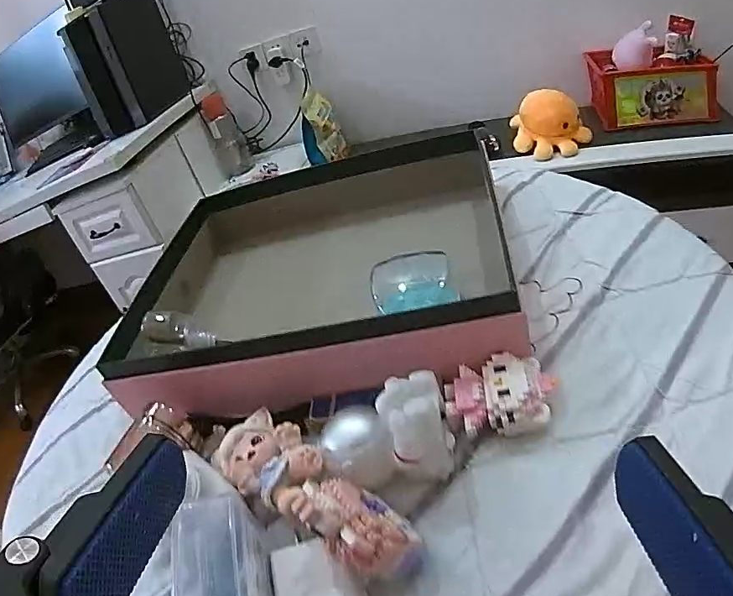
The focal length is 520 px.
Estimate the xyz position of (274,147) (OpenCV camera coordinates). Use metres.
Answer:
(-0.294, -0.474, 1.572)

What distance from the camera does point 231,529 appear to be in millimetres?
198

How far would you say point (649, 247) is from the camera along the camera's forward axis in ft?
1.060

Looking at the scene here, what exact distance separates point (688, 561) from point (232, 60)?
64.03 inches

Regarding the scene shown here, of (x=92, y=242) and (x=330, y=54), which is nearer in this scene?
(x=92, y=242)

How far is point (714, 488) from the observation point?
0.602 feet

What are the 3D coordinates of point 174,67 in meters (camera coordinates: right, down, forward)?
(-0.575, -0.676, 1.349)

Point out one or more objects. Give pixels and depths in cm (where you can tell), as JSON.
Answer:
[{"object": "clear glass bottle", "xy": [173, 329]}, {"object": "orange plush", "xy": [548, 123], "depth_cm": 109.0}, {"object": "blue clear bowl", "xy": [409, 283]}, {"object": "clear case", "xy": [227, 593]}, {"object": "silver ball", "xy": [353, 438], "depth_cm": 24.3}, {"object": "doll", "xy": [282, 467], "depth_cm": 24.3}]

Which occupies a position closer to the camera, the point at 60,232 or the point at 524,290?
the point at 524,290

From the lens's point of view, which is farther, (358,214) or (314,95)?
(314,95)

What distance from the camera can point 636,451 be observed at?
0.308ft

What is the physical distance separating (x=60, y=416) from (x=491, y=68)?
1333mm

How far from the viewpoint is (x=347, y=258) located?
428 mm

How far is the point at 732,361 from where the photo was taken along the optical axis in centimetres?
23.1

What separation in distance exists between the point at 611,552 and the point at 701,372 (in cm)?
11.5

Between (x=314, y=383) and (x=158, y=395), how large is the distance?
0.377 ft

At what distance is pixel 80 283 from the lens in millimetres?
2198

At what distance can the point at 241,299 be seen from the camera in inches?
16.99
